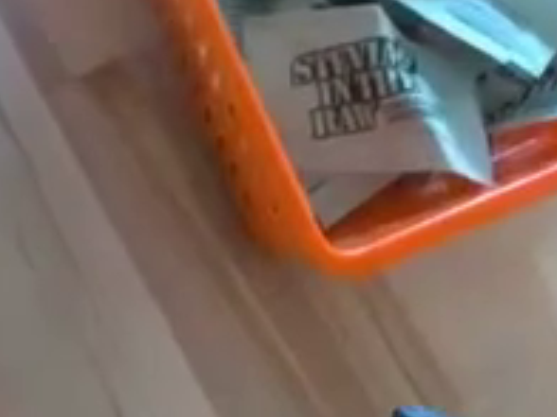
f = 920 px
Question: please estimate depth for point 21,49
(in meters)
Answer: About 0.219m.

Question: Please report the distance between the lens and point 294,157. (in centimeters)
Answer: About 21.2cm.

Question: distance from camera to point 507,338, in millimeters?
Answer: About 235mm.

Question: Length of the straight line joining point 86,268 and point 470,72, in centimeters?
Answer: About 9.4cm.

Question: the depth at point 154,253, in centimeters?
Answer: About 21.5cm.

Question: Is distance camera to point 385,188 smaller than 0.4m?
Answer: Yes.

